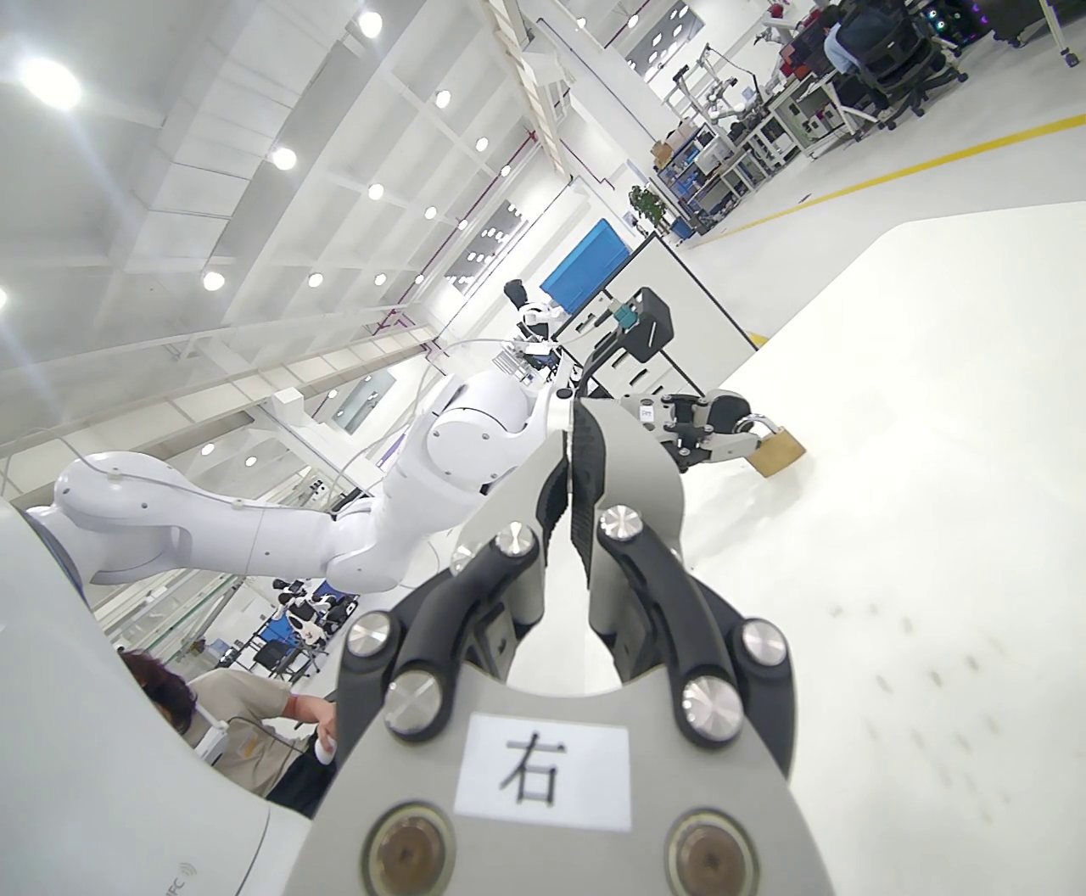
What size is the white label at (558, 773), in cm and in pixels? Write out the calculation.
Real span ≈ 2.5 cm
Edge pixels: (461, 764), (630, 780)
Span in the image = √((630 − 461)² + (780 − 764)²) = 170 px
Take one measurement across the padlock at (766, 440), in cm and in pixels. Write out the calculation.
Real span ≈ 4.1 cm
Edge pixels: (747, 458), (781, 428)
Span in the image = √((781 − 747)² + (458 − 428)²) = 45 px
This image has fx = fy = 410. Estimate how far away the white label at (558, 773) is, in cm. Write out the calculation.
Depth = focal length × real span / span in the image = 410 × 2.5 / 170 = 6.0 cm
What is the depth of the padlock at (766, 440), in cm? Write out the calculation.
Depth = focal length × real span / span in the image = 410 × 4.1 / 45 = 37.4 cm
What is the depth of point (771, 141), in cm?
518.4
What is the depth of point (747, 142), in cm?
538.7
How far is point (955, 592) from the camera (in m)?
0.204
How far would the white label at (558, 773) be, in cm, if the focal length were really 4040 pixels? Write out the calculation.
Depth = focal length × real span / span in the image = 4040 × 2.5 / 170 = 59.4 cm
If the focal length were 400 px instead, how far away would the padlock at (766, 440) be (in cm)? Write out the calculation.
Depth = focal length × real span / span in the image = 400 × 4.1 / 45 = 36.4 cm
